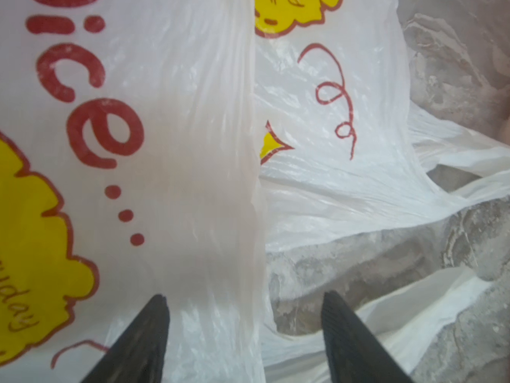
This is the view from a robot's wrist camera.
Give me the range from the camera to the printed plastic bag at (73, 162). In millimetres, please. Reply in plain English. About 87 millimetres.
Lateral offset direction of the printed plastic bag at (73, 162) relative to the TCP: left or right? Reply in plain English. The answer is left.
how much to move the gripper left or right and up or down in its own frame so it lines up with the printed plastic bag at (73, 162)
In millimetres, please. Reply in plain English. You'd move 59 millimetres left and 48 millimetres up.
